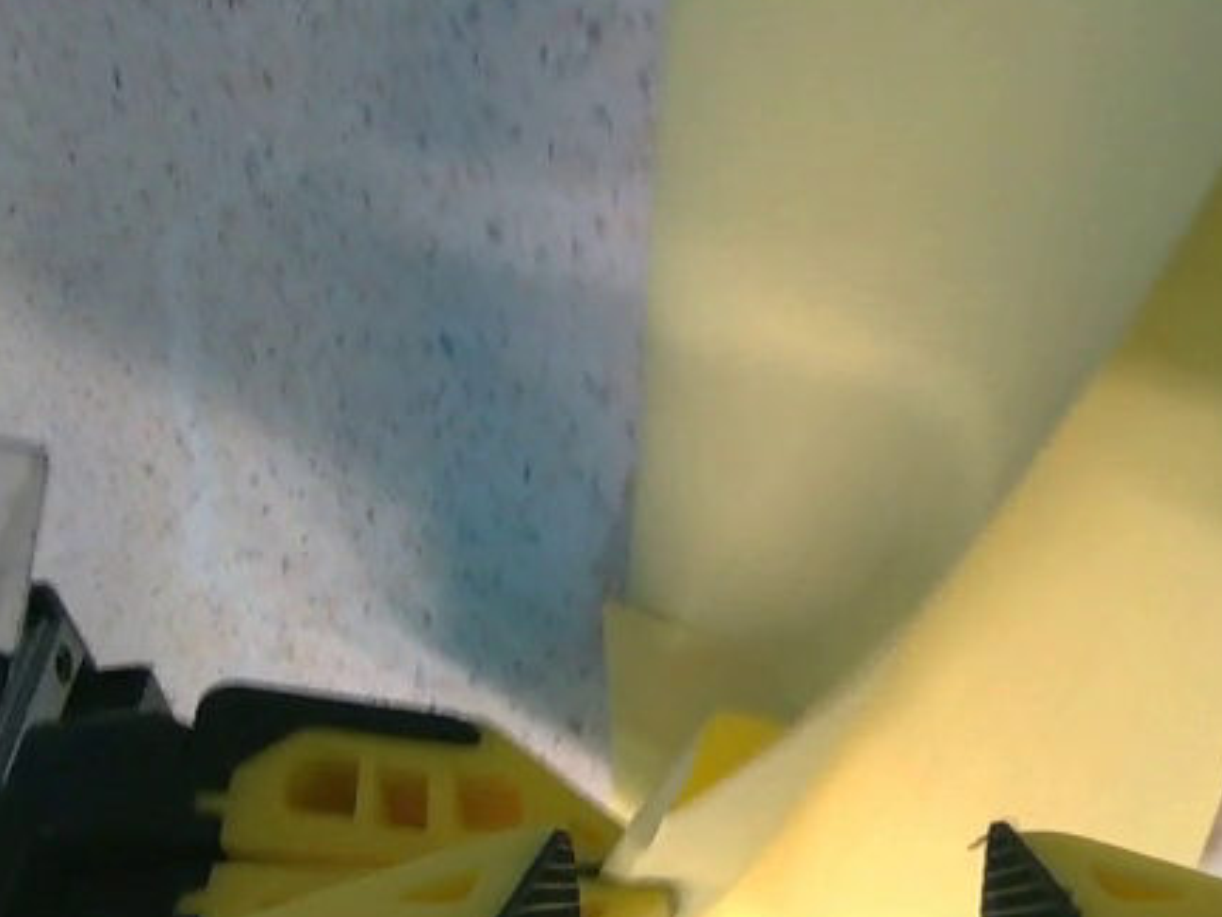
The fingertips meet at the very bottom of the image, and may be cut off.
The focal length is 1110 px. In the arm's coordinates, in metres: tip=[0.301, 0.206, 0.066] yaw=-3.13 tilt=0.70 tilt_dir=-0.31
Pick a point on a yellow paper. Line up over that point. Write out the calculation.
Yellow paper: pixel (1073, 686)
Spot straight below the gripper: (1073, 656)
Gap right in the picture: about 0.001 m
Gap up in the picture: about -0.004 m
Picture right, in the arm's axes = (cos(yaw), sin(yaw)) = (cos(-3.13), sin(-3.13)) = (-1.000, -0.012)
Picture up, in the arm's axes = (-sin(yaw), cos(yaw)) = (0.012, -1.000)
Move = gap right * picture right + gap up * picture up = 0.001 * (-1.000, -0.012) + (-0.004) * (0.012, -1.000) = (-0.001, 0.004) m
New position = tip + move = (0.301, 0.206) + (-0.001, 0.004) = (0.300, 0.210) m
Length of the move = sqrt((-0.001)^2 + 0.004^2) = 0.004 m
Lined up before moving (within 0.02 m)? 0.004 < 0.02, so yes
